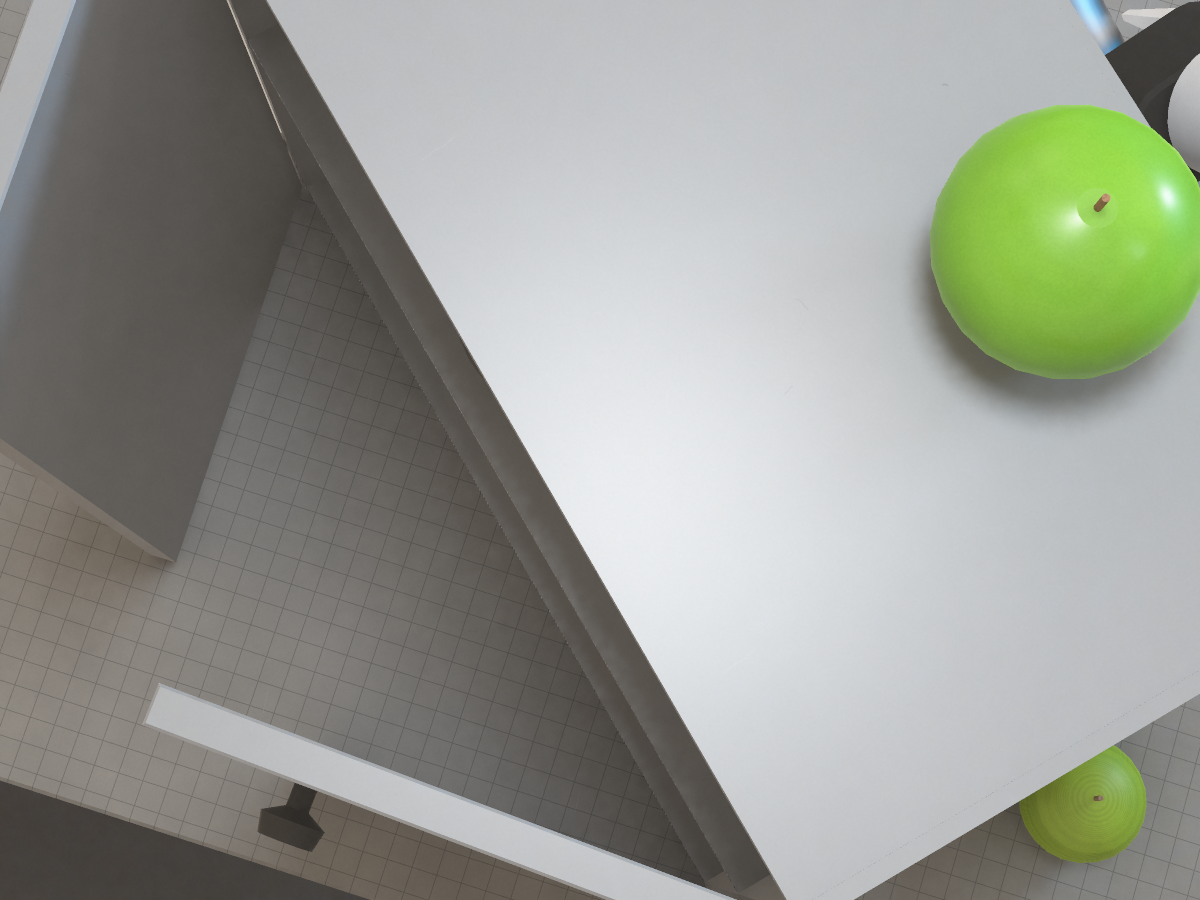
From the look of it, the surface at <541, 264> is 722 millimeters from the camera.
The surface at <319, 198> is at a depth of 1184 millimeters.
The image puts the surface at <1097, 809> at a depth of 1084 millimeters.
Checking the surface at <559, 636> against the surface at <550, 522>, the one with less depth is the surface at <550, 522>.
